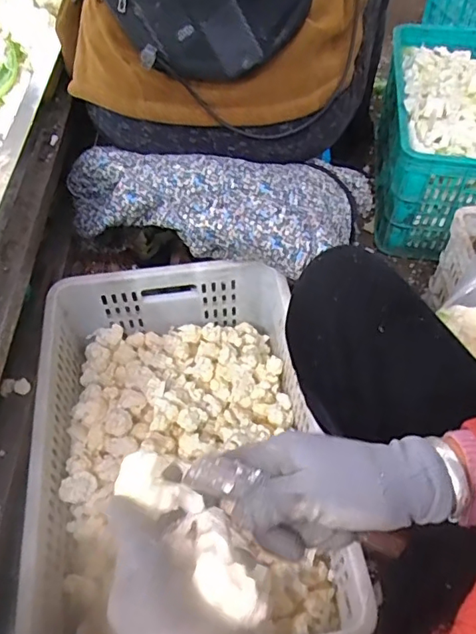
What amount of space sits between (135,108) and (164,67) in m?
0.099

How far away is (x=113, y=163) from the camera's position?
773mm

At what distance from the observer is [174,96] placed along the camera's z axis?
0.705m

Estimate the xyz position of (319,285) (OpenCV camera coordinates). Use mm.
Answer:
(75, -29, 479)

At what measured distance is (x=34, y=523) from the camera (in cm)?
59.3

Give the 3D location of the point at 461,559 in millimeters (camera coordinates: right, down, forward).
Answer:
(170, 185, 405)

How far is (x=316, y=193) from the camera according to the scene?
72.7 cm

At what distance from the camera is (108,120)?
78.0 cm

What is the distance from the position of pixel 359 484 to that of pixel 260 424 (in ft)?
1.384

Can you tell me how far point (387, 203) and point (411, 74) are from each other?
30.4cm

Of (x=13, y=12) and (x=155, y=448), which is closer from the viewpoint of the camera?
(x=155, y=448)

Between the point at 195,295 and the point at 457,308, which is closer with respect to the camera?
the point at 457,308

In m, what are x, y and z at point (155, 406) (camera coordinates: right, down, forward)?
(-0.116, 0.126, 0.741)

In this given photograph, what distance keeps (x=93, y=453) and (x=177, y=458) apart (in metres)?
0.120

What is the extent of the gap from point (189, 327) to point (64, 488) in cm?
31.4

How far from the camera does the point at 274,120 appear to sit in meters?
0.725

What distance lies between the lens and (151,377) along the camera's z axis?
772 mm

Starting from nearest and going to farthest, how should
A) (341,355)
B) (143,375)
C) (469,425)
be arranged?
1. (469,425)
2. (341,355)
3. (143,375)

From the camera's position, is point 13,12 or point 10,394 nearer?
point 10,394

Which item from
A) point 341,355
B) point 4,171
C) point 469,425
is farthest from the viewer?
point 4,171

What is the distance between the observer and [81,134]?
811mm

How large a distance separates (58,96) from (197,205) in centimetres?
30.1

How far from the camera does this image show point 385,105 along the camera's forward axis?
1.414 meters
